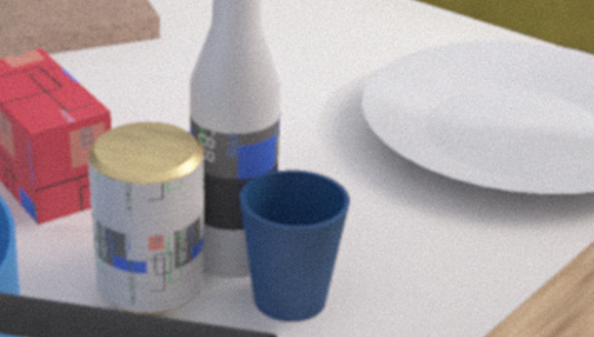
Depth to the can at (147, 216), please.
76.2 cm.
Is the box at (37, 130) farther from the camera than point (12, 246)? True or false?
True.
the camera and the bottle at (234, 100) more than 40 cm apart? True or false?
True.
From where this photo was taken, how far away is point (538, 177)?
96.7 cm.
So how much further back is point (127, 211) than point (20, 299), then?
13.8 cm.
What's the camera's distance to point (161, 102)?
105.8 cm.
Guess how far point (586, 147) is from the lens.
100.9 cm.
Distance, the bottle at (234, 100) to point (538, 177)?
29.9 cm.
